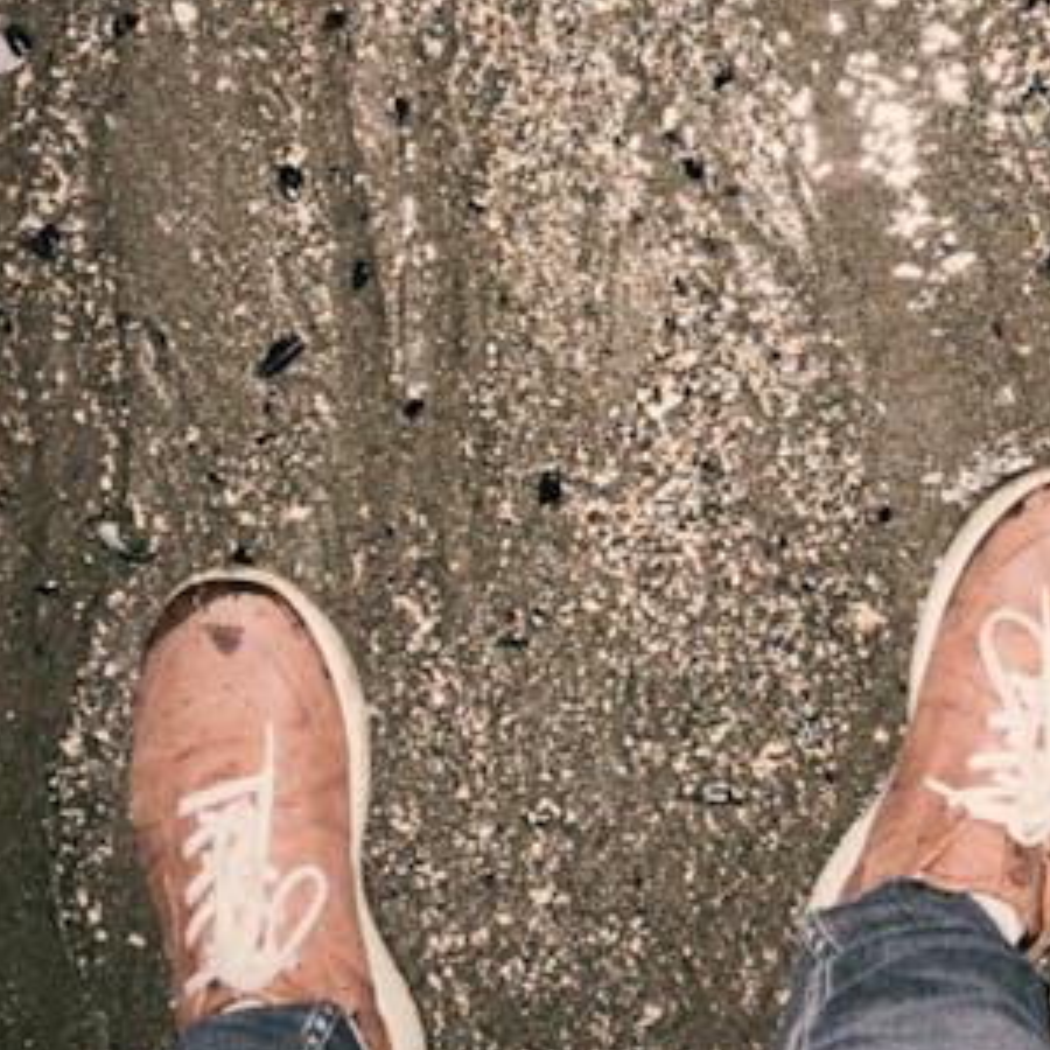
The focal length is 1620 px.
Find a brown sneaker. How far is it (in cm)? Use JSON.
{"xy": [264, 813], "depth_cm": 69.1}
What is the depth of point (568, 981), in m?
0.71
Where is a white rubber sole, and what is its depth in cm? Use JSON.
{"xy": [362, 799], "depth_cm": 70.5}
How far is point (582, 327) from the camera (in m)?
0.69
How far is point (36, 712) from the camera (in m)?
0.71
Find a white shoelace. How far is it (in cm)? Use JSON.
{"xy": [1027, 736], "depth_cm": 68.3}
